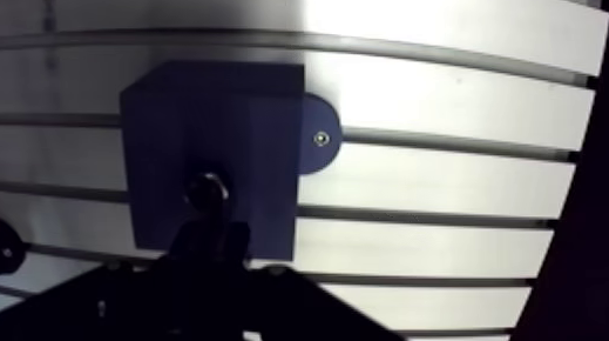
range pixel column 536, row 292 to pixel column 197, row 33 (centimetres): 165.6
pixel column 556, row 261 depth (centimetres): 144.4
depth reading for pixel column 536, row 292 (centimetres): 149.1
line length pixel column 461, row 155 to pixel column 556, row 261 (centimetres): 149.4
distance camera to pixel column 231, row 15 (centimetres): 22.1
which farther pixel column 461, row 155 vs pixel column 363, row 7: pixel column 461, row 155
pixel column 197, row 33 depth estimate (centimetres): 23.0
